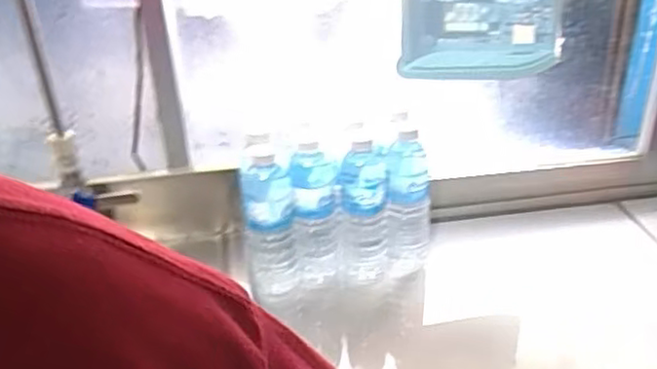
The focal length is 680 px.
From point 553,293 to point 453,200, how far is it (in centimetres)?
23.1

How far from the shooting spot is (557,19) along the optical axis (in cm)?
89.2

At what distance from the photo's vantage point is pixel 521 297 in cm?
107.1

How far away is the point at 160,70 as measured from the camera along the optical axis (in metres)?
0.888

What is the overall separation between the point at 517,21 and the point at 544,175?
9.58 inches

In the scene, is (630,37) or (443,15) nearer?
(443,15)

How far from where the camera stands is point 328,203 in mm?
842

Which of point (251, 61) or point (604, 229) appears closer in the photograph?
point (251, 61)

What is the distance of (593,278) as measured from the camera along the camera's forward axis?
3.350ft

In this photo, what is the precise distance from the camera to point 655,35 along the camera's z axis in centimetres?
106.0

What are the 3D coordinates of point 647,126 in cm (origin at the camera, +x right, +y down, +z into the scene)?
(52.3, -9.6, 109.6)

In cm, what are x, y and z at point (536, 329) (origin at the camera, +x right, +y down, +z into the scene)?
(34.3, 23.9, 109.9)

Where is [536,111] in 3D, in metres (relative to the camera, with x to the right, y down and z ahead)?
(0.296, -0.103, 0.958)

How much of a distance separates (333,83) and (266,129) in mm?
104

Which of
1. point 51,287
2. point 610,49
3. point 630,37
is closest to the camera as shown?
point 51,287

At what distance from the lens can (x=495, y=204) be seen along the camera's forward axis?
1009 millimetres

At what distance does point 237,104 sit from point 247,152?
0.099m

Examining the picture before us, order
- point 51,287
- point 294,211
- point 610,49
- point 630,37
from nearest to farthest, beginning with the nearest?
1. point 51,287
2. point 294,211
3. point 610,49
4. point 630,37

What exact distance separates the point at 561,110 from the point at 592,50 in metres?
0.091

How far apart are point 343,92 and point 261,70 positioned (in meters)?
0.112

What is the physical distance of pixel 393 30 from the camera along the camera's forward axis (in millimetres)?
869

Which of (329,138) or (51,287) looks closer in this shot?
(51,287)

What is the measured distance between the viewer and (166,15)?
0.850 metres
